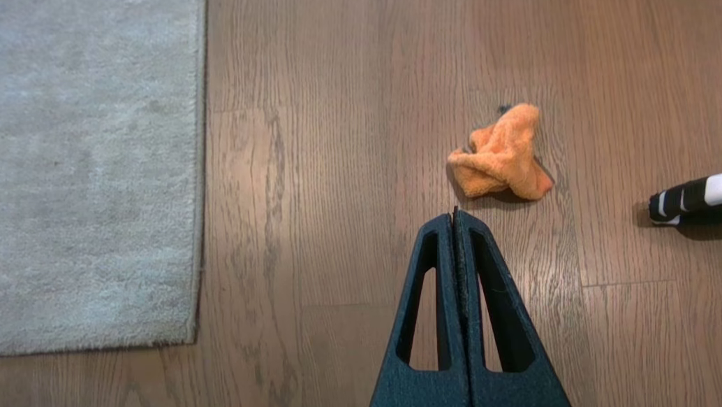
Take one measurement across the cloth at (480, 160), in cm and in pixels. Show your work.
True size ≈ 11.4 cm
Edge pixels: (449, 167), (534, 151)
Apparent size = √((534 - 449)² + (167 - 151)²) = 86 px
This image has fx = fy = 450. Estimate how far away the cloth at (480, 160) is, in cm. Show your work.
Distance = focal length × true size / apparent size = 450 × 11.4 / 86 = 59.7 cm
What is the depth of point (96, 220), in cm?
63.6
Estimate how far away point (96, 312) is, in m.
0.606
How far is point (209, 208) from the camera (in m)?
0.638
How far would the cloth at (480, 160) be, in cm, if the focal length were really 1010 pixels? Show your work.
Distance = focal length × true size / apparent size = 1010 × 11.4 / 86 = 133.9 cm
